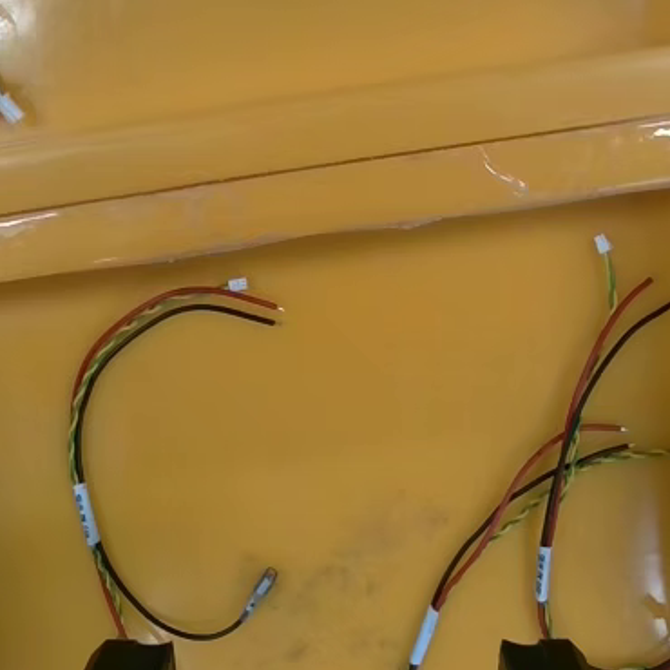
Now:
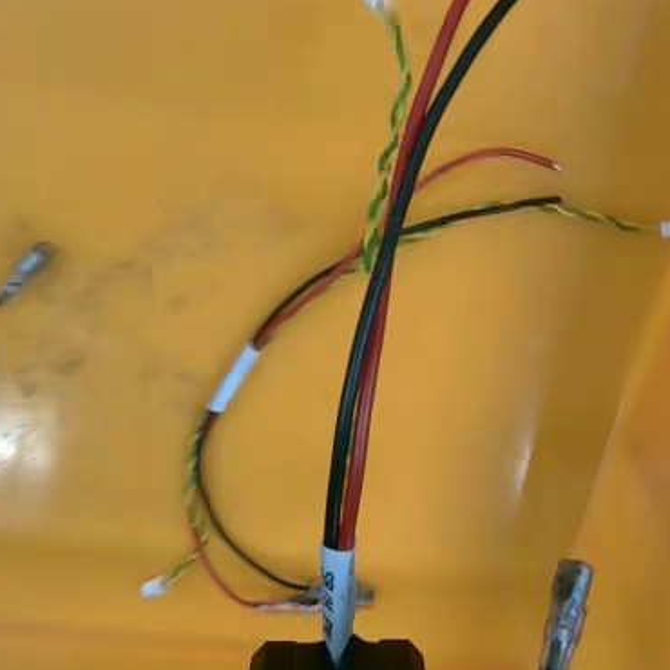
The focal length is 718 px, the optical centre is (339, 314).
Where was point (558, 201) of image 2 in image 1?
[627, 448]
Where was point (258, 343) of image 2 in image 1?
[436, 605]
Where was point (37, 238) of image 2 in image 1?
[262, 566]
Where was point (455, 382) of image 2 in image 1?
[592, 598]
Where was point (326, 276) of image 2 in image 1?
[475, 543]
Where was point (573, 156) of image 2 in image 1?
[630, 418]
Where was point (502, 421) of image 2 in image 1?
[638, 619]
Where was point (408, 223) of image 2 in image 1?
[525, 492]
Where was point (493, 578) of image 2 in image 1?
out of view
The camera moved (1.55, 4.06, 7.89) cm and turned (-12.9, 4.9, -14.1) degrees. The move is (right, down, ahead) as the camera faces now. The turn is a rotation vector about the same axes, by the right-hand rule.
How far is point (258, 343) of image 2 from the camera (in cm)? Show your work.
In image 1: (436, 605)
Lens distortion: small
Corrected for the turn = (436, 605) rotated by (12.9, -4.9, 14.1) degrees = (321, 437)
Parallax in y = 437 - 343 = 94 px
Pixels from centre = 437 - 314 = 123 px
Depth = (focal length × move down - pixels from centre × move ahead) / parallax = (718 × 4.06 - 123 × 7.89) / 94 = (2915.08 - 970.47) / 94 = 1944.61 / 94 = 20.7 cm
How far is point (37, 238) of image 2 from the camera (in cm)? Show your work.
In image 1: (262, 566)
Lens distortion: small
Corrected for the turn = (262, 566) rotated by (12.9, -4.9, 14.1) degrees = (167, 367)
Parallax in x = 167 - 37 = 130 px
Pixels from centre = 167 - 339 = -172 px
Depth = (focal length × move right - pixels from centre × move ahead) / parallax = (718 × 1.55 - (-172) × 7.89) / 130 = (1112.9 - (-1357.08)) / 130 = 2469.98 / 130 = 19.0 cm
